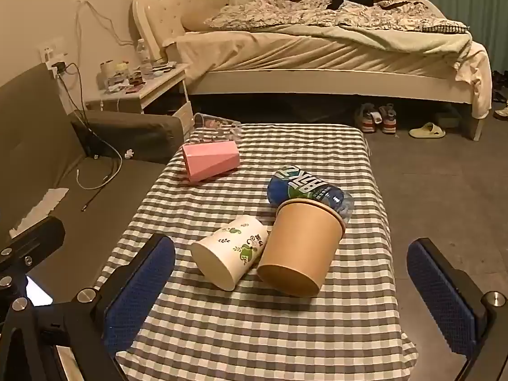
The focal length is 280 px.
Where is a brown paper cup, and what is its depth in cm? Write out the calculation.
Position in the image: (306, 233)
Opposite edges: (269, 234), (331, 259)
Size in the image = √((331 − 269)² + (259 − 234)²) = 67 px
Physical size ≈ 7.4 cm
Depth = focal length × physical size ÷ size in the image = 280 × 7.4 ÷ 67 = 30.9 cm
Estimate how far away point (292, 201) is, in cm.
32.5
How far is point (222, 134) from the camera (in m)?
0.560
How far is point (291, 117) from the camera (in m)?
1.825
